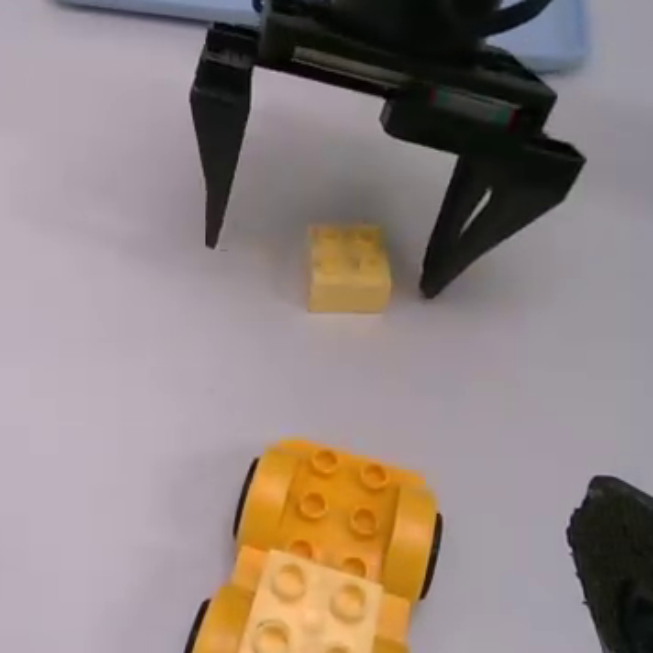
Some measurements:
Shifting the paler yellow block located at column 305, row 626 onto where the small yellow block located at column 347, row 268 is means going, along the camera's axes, 31 mm to the right, 88 mm up and 119 mm forward.
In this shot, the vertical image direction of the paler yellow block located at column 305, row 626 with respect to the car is down.
